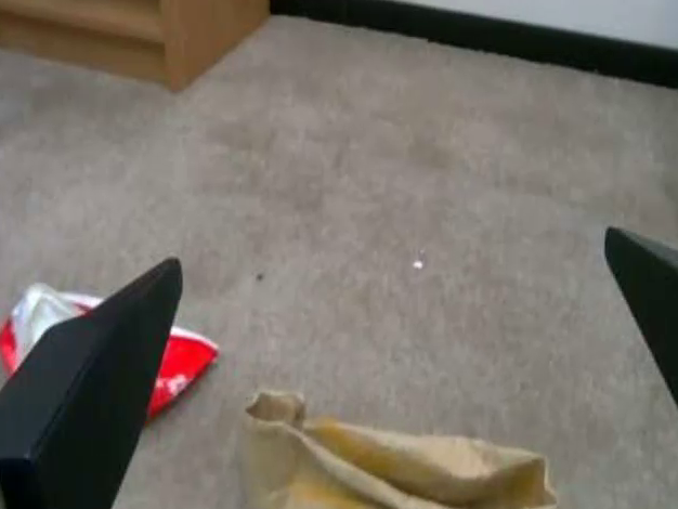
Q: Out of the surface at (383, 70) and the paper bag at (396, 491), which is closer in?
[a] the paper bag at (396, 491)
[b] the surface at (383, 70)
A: [a] the paper bag at (396, 491)
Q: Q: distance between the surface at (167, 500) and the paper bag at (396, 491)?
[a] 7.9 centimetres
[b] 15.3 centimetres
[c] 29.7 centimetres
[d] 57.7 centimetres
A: [b] 15.3 centimetres
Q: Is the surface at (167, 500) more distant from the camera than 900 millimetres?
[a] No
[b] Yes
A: [a] No
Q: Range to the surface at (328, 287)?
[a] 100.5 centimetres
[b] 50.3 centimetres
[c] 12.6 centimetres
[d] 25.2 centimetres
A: [b] 50.3 centimetres
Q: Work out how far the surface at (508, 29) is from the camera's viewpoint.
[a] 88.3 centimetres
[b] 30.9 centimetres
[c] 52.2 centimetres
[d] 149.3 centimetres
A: [a] 88.3 centimetres
